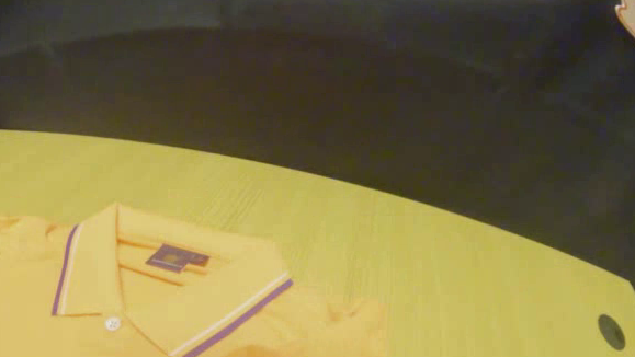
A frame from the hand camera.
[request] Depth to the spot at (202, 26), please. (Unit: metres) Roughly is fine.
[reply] It's about 0.35 metres away.
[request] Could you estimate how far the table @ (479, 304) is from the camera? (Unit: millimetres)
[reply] That's 261 millimetres.
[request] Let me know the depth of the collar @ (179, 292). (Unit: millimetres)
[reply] 198 millimetres, roughly.
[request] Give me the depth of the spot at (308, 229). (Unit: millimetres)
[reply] I'd say 307 millimetres.
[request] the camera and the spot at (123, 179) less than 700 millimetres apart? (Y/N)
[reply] Y
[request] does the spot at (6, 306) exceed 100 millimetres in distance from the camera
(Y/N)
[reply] Y
